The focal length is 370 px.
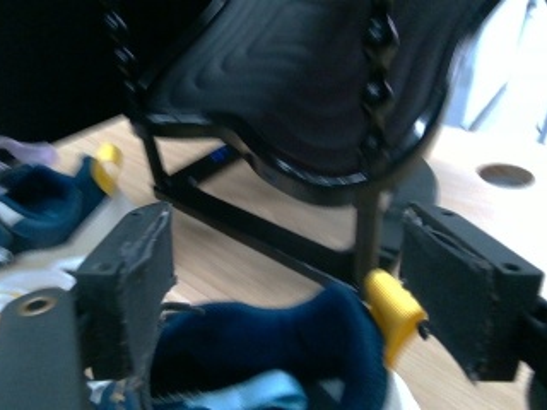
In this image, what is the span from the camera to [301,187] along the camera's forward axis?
0.226 m

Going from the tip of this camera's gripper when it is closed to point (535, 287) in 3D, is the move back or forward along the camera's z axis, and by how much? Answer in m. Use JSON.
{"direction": "back", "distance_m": 0.045}

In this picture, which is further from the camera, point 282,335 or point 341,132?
point 341,132

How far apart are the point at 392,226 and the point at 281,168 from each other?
13.4 centimetres

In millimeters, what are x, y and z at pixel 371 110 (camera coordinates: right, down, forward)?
(50, -49, 193)

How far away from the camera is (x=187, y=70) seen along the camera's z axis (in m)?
0.362

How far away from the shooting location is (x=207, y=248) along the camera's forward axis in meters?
0.334

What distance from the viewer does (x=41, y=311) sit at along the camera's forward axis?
6.1 centimetres

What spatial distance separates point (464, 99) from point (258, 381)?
1.705m

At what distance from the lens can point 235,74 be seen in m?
0.330

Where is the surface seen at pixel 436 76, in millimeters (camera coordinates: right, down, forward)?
(103, -82, 240)

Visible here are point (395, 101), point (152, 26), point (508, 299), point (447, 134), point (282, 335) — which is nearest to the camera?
point (508, 299)

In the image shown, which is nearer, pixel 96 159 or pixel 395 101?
pixel 395 101

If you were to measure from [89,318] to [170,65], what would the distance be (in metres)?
0.357

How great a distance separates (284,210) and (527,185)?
0.236 meters

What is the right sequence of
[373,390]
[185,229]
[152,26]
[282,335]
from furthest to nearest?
[152,26] > [185,229] > [282,335] > [373,390]

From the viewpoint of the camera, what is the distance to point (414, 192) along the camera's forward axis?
0.354 metres

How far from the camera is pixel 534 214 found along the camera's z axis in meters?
0.334

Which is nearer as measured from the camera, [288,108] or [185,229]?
[288,108]

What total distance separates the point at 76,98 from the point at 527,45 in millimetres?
2160

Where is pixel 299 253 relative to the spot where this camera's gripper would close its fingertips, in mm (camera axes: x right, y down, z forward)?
(18, 31, 190)

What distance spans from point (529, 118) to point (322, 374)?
6.814 feet

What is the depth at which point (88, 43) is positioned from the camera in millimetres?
1099

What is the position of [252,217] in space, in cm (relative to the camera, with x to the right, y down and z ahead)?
(-2.0, 1.2, 34.6)

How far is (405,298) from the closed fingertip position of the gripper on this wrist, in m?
0.049

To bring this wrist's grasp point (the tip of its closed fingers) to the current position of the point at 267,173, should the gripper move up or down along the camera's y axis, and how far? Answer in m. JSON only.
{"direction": "up", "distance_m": 0.029}

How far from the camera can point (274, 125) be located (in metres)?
0.269
